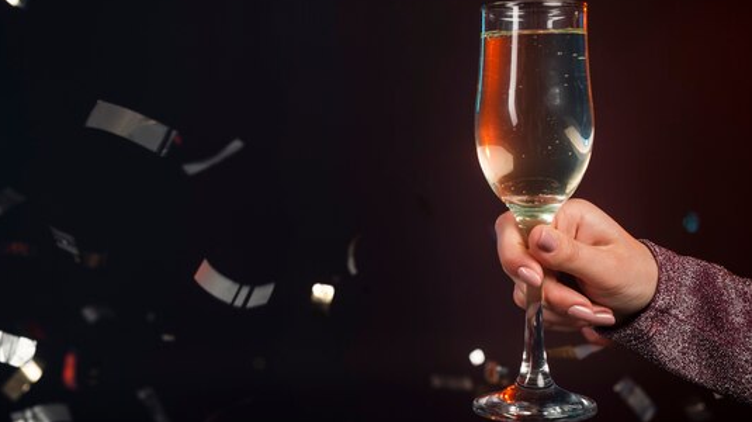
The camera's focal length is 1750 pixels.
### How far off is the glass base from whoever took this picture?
86.5 centimetres

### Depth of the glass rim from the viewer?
85.1 centimetres

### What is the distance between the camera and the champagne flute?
85.8 centimetres

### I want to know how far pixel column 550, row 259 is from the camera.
89.3 centimetres

